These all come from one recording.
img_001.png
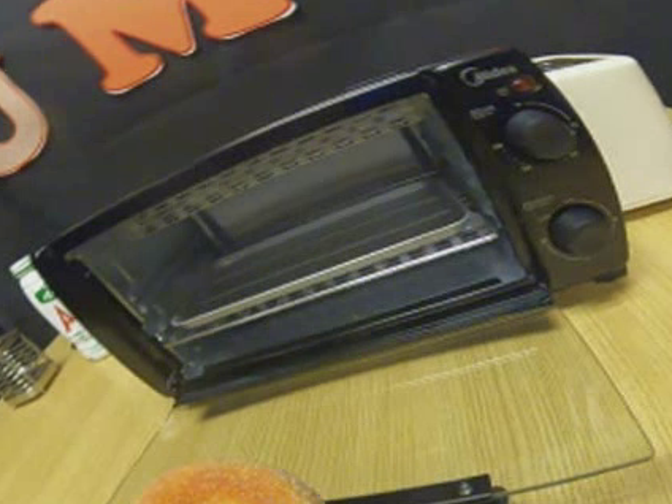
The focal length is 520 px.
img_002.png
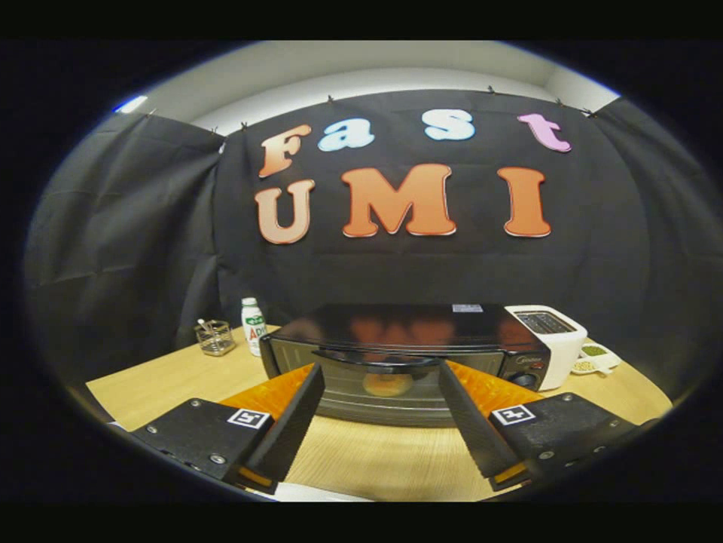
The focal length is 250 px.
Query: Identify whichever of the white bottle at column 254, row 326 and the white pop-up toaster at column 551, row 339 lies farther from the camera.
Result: white bottle
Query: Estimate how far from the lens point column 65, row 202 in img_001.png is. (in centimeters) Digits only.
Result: 96.9
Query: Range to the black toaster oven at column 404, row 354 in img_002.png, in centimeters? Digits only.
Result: 24.0
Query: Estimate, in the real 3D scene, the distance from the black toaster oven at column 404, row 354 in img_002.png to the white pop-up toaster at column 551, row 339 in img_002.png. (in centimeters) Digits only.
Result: 25.4
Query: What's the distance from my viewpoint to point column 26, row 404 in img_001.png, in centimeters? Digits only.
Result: 61.7
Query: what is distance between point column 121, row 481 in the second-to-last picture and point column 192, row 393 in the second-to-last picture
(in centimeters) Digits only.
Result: 9.8
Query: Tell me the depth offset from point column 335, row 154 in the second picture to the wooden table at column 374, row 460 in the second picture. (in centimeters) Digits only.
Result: -64.8
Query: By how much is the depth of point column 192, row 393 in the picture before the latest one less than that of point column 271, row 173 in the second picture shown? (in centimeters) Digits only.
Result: 62.2
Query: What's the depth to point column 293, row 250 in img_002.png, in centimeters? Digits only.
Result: 99.1
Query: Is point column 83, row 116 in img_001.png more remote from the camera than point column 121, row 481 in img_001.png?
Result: yes
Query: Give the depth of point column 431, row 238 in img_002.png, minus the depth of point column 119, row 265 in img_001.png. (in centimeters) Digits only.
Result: 46.0
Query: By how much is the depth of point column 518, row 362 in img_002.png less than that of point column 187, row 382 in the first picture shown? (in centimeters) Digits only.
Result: 16.9
